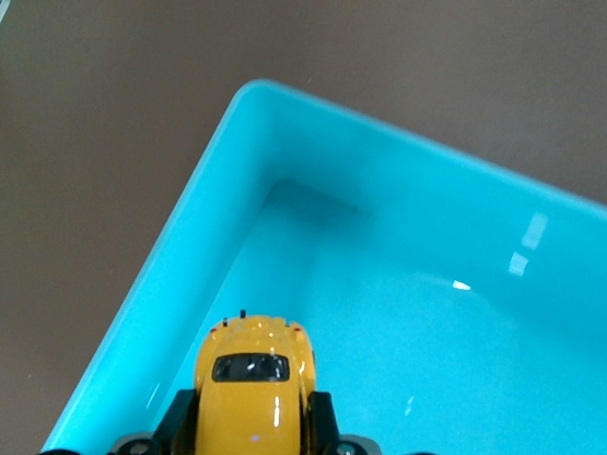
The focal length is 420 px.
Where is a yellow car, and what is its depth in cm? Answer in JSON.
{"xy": [255, 364], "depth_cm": 14.8}
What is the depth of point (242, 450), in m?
0.135
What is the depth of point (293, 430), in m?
0.139
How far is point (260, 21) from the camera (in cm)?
34.9
